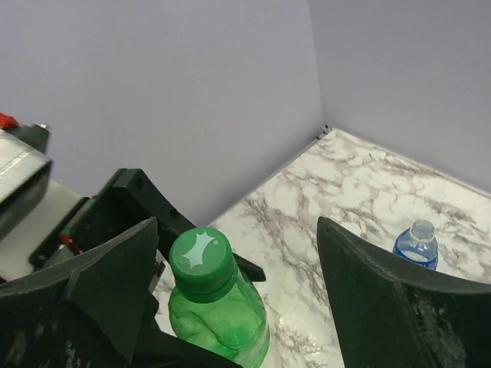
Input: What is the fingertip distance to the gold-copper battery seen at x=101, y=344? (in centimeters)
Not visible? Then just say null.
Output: null
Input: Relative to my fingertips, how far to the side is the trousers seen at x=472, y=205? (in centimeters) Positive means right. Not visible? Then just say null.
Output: null
